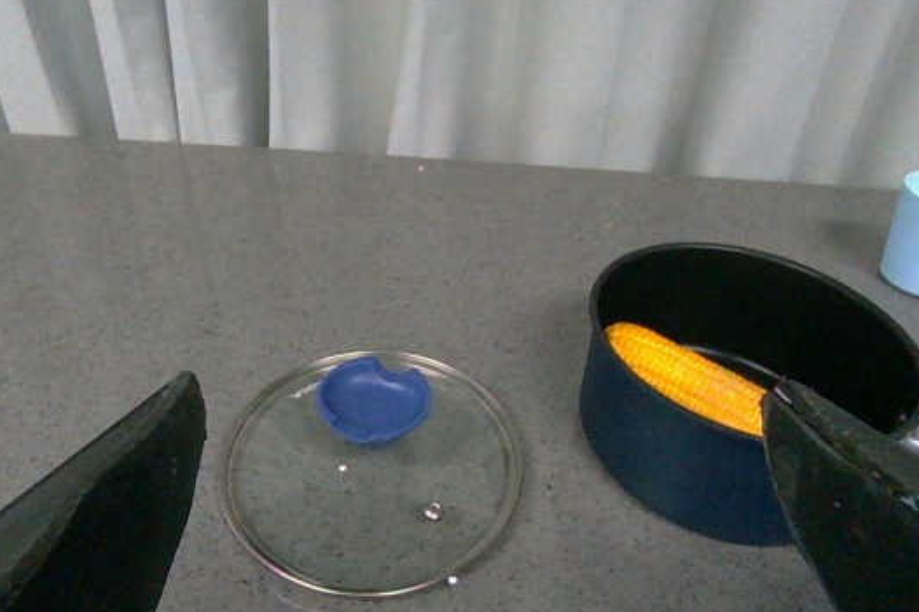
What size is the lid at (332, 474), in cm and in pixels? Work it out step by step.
True size ≈ 16.5 cm
Edge pixels: (222, 474), (521, 474)
Size in pixels = 521 − 222 = 299 px
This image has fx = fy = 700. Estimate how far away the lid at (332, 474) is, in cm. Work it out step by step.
Distance from the camera = focal length × true size / size in pixels = 700 × 16.5 / 299 = 38.6 cm
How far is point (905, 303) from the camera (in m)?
0.542
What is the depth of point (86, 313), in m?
0.510
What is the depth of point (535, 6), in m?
0.664
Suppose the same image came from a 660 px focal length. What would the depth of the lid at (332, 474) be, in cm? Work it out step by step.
Distance from the camera = focal length × true size / size in pixels = 660 × 16.5 / 299 = 36.4 cm
